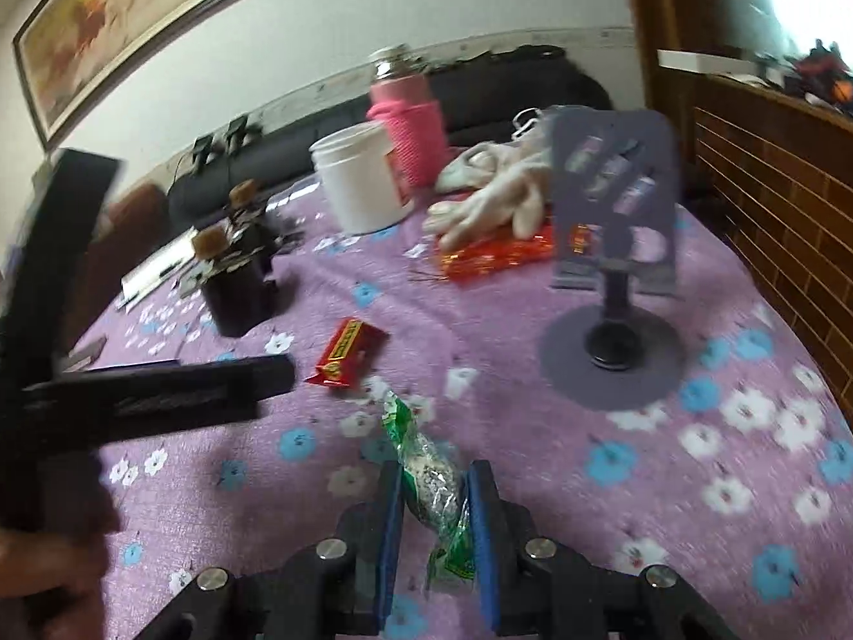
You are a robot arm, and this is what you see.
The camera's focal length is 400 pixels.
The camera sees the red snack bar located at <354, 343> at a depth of 24 cm.
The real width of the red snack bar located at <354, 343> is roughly 3 cm.
